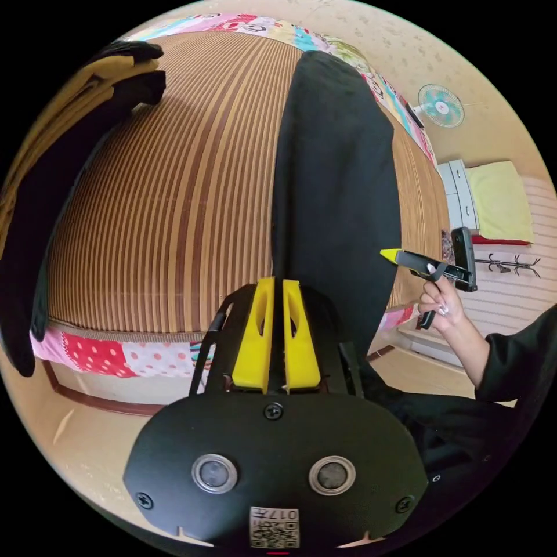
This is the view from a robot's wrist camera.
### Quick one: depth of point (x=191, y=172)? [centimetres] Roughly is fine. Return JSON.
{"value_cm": 18}

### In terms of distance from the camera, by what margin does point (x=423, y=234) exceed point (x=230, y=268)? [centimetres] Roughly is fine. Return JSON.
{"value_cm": 33}

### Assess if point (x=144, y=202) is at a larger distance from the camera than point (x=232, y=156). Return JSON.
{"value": false}

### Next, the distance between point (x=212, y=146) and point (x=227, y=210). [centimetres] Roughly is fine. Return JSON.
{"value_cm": 12}

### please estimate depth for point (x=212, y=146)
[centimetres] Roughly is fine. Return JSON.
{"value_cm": 19}

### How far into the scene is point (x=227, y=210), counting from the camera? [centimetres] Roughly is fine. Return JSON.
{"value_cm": 21}

